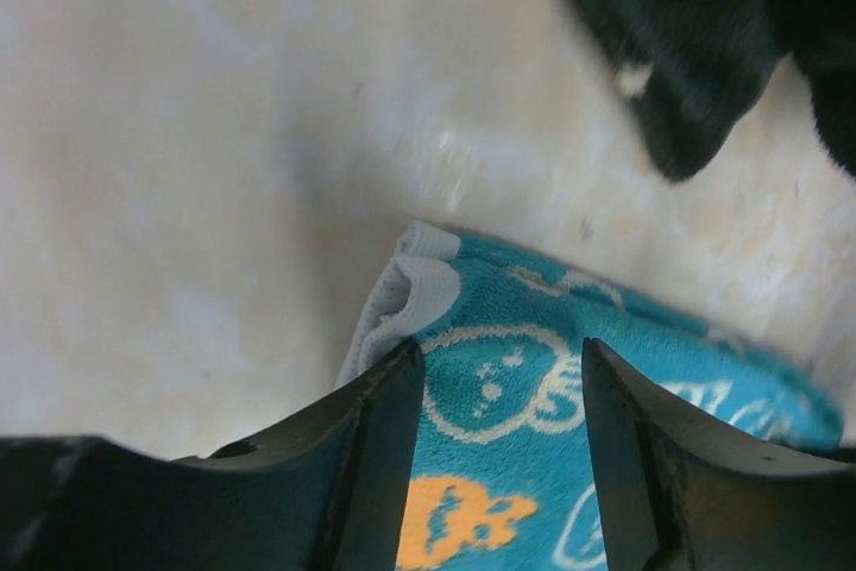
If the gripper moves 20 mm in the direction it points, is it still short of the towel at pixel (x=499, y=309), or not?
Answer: no
